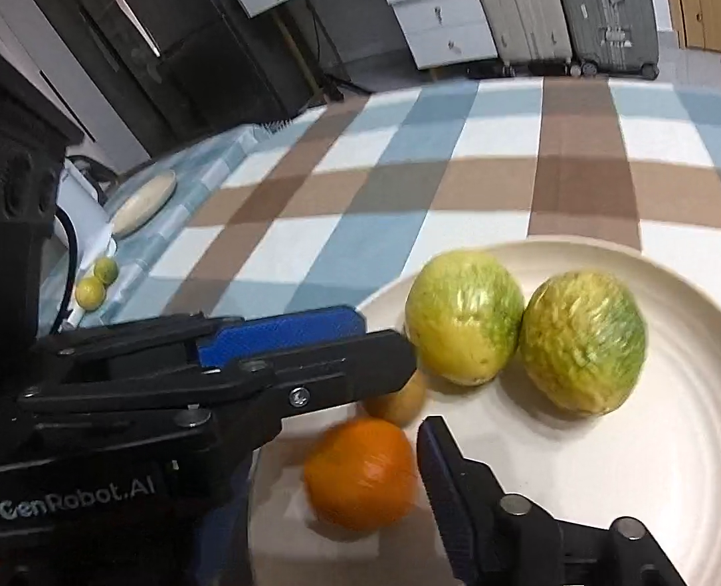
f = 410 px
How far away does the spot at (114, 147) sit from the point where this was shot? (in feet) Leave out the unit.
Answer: 10.5
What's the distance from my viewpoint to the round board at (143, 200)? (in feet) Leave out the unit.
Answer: 3.1
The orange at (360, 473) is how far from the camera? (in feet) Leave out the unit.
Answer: 0.4
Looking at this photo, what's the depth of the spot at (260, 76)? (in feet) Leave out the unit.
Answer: 7.6
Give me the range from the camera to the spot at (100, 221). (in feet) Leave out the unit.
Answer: 3.5
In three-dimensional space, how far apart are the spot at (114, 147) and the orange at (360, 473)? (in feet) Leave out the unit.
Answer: 13.5
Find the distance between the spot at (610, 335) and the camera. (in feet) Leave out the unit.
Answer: 0.4
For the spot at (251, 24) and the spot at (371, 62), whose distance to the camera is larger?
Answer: spot at (371, 62)
